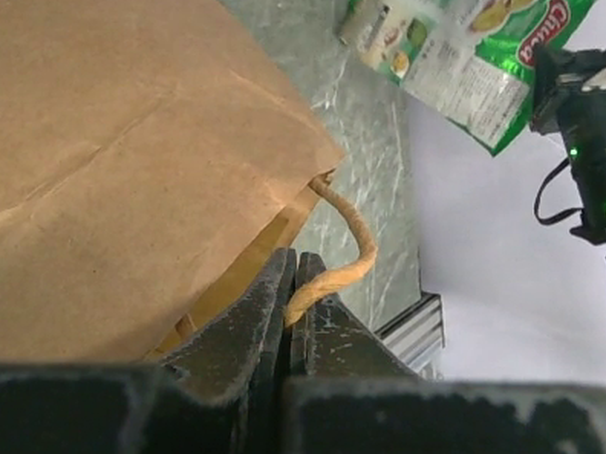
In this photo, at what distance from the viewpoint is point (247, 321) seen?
0.099 meters

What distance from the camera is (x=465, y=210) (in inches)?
35.80

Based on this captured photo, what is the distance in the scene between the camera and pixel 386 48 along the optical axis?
0.691m

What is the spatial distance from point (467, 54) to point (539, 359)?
1.690 ft

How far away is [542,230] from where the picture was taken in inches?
33.22

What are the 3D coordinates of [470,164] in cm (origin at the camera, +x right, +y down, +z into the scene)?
(25.0, -9.4, 88.3)

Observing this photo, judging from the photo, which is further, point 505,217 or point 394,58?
point 505,217

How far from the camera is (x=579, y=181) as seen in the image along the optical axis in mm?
490

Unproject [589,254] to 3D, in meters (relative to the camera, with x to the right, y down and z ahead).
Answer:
(0.396, 0.038, 0.813)

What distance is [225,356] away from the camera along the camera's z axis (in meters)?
0.085

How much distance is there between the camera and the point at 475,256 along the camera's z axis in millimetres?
922

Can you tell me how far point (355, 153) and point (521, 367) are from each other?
0.441 meters

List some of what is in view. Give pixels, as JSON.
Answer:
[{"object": "bag", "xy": [20, 94]}]

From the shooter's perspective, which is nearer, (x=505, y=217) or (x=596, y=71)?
(x=596, y=71)

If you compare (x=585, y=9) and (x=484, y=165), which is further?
(x=484, y=165)

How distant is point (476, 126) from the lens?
62.6 cm

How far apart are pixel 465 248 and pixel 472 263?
2.6 centimetres

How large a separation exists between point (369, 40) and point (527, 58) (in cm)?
20.5
